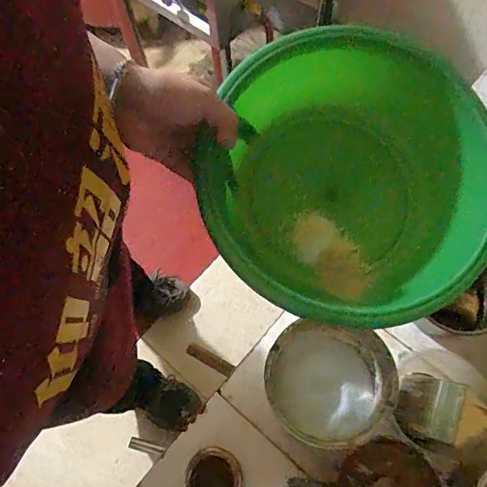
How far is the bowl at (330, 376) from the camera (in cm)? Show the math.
Edge pixels: (264, 384), (398, 384)
True size ≈ 15.8 cm
Size in the image = 398 − 264 = 134 px
Focal length ≈ 450 px
Depth = focal length × true size ÷ size in the image = 450 × 15.8 ÷ 134 = 53.1 cm
